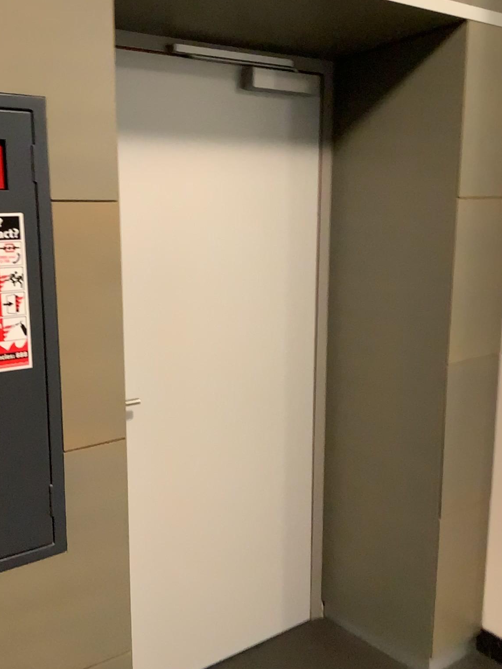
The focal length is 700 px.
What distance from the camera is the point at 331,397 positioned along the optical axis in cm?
249

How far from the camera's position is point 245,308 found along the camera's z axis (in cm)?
226

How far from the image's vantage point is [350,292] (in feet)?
7.85

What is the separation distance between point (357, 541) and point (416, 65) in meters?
1.61

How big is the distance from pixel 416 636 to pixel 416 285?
1178mm

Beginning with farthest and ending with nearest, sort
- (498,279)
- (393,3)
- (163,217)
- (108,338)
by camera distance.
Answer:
(498,279) → (163,217) → (393,3) → (108,338)

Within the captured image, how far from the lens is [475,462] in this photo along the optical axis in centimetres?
229

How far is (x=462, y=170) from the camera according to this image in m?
2.04

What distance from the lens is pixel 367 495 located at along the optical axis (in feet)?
8.06

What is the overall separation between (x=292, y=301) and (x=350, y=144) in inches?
22.0

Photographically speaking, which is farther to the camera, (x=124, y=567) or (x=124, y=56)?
(x=124, y=56)

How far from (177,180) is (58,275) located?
76cm

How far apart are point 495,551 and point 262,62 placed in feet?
5.81

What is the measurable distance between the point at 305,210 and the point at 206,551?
119 centimetres

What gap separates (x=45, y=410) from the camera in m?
1.39

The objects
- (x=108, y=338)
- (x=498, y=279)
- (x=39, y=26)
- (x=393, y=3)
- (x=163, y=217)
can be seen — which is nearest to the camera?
(x=39, y=26)

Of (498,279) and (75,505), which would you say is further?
(498,279)

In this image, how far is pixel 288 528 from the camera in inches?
100

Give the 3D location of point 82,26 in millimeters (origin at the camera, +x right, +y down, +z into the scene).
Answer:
(-317, -577, 1297)

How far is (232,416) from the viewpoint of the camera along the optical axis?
2.30m

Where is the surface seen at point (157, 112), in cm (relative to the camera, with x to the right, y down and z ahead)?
(-26, -62, 194)

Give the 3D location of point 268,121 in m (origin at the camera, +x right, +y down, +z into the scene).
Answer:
(0.06, -0.67, 2.19)

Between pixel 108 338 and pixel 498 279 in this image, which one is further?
pixel 498 279
